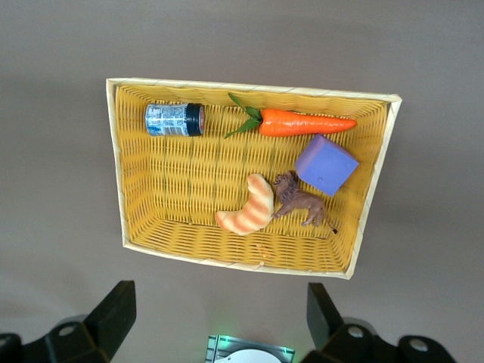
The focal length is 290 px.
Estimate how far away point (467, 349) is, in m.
0.584
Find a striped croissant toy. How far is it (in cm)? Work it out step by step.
Pixel: (246, 221)
Edges: (231, 231), (270, 186)
Span in the image = sqrt((270 - 231)^2 + (231 - 186)^2) = 60 px
Real span ≈ 10.3 cm
Depth = focal length * real span / span in the image = 290 * 10.3 / 60 = 49.8 cm
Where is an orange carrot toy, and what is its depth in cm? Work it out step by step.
Pixel: (276, 122)
Edges: (250, 117), (353, 126)
Span in the image = sqrt((353 - 250)^2 + (126 - 117)^2) = 103 px
Real span ≈ 15.2 cm
Depth = focal length * real span / span in the image = 290 * 15.2 / 103 = 42.8 cm
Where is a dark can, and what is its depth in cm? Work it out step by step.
Pixel: (184, 119)
Edges: (145, 119), (204, 119)
Span in the image = 204 - 145 = 59 px
Real span ≈ 8.3 cm
Depth = focal length * real span / span in the image = 290 * 8.3 / 59 = 40.8 cm
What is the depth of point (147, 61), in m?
0.441
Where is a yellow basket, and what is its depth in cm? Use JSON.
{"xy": [177, 179], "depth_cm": 50.5}
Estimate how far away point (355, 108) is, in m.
0.408
